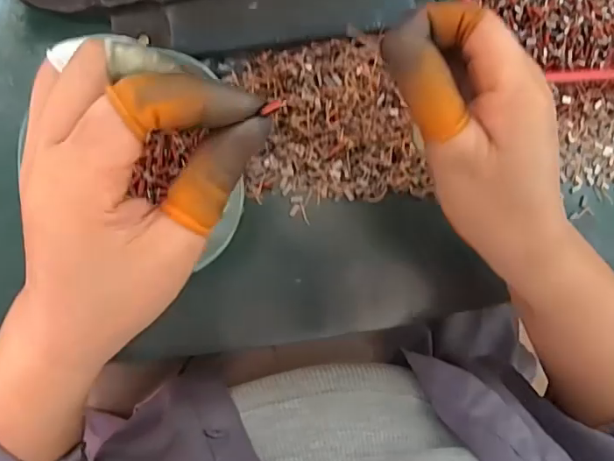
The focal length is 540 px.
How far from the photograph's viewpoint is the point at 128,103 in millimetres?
159

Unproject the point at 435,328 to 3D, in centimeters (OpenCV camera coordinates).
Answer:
(10.1, 7.7, 41.1)

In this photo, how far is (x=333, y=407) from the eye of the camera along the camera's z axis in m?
0.296

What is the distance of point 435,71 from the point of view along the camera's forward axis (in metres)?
0.199

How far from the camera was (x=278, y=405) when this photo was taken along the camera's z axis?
11.96 inches

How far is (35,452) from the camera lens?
22.5 centimetres

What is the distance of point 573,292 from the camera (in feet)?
0.759

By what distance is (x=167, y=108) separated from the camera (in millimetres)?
165

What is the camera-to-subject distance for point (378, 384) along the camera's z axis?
314 millimetres

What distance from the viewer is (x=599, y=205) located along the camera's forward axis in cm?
33.6

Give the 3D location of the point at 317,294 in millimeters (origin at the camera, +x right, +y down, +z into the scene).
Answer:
(9, 52, 441)

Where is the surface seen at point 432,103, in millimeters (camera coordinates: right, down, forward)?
(49, -49, 202)
